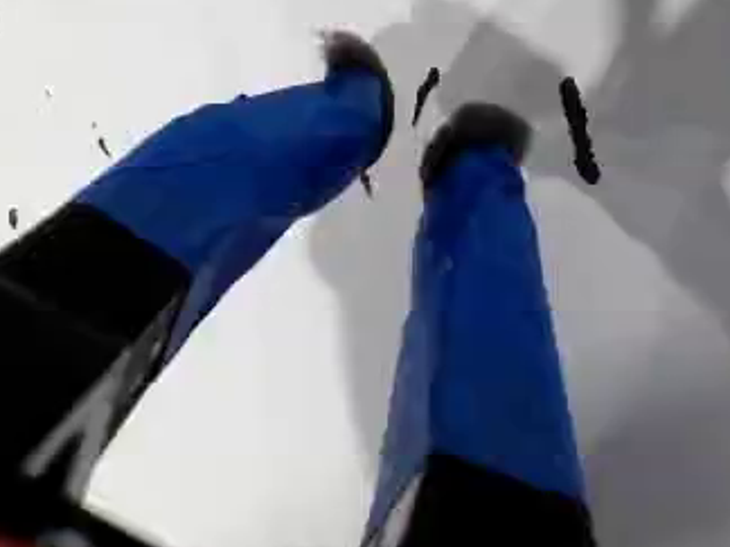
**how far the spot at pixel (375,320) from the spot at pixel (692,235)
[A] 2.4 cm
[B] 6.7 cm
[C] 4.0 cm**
B

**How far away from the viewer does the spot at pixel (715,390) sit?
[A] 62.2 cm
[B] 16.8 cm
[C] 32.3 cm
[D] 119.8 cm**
B

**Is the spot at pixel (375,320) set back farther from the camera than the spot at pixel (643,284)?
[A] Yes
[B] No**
A

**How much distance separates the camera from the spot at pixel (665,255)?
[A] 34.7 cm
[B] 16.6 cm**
B

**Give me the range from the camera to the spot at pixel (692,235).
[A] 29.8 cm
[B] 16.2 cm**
B

